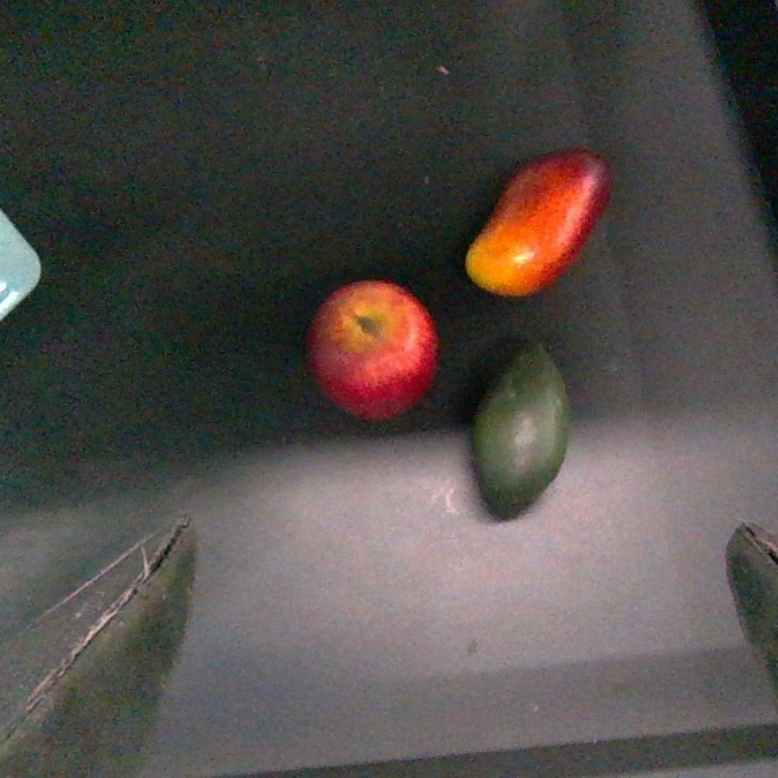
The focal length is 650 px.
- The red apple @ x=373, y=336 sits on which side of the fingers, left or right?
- Confirmed: left.
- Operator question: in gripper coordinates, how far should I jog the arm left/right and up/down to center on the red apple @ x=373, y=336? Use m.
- You'd move 0.029 m to the left and 0.081 m down.
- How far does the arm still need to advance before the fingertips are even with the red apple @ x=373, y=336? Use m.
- Still 0.253 m.
